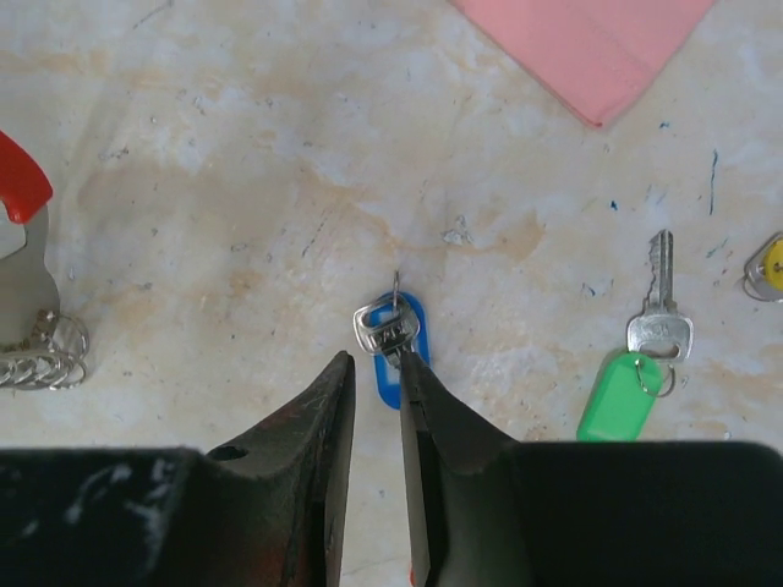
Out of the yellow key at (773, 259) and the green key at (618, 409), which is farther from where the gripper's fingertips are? The yellow key.
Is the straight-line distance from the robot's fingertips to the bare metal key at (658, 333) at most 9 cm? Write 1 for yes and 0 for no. 0
